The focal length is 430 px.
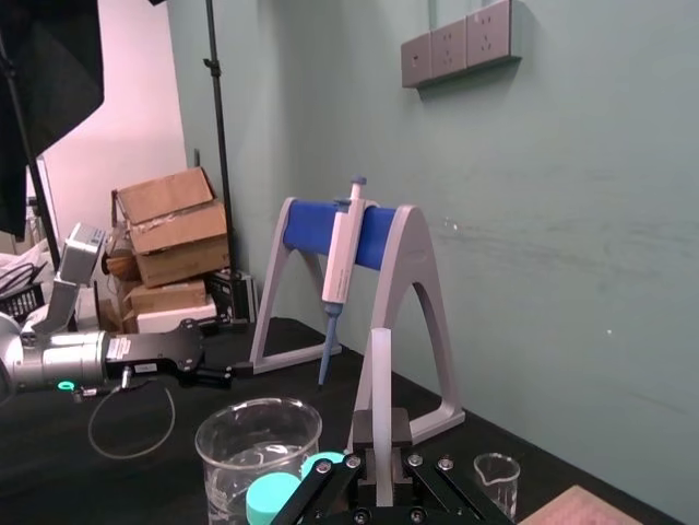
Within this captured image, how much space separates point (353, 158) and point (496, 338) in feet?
1.911

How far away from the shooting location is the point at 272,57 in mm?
1402

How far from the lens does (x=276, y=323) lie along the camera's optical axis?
904 millimetres

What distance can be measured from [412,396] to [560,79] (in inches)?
20.68

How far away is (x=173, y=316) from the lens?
1.701 meters

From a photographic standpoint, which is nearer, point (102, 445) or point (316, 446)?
point (316, 446)

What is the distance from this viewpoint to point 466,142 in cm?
81.3

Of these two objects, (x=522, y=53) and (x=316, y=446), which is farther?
(x=522, y=53)

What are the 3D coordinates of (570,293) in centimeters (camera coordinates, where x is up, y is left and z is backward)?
(-3.9, -35.0, -69.1)

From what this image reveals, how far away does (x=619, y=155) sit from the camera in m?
0.601

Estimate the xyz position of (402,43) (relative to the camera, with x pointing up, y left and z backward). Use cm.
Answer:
(48.0, -10.4, -90.8)

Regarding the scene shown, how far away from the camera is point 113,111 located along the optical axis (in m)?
2.313

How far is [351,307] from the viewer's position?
1.237 m

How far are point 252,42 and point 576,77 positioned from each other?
121.7 centimetres

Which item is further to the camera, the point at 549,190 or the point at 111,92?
the point at 111,92

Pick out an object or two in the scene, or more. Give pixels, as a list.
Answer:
- rod (381, 377)

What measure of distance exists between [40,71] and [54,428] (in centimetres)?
97.4

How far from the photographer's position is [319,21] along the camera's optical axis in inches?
45.22
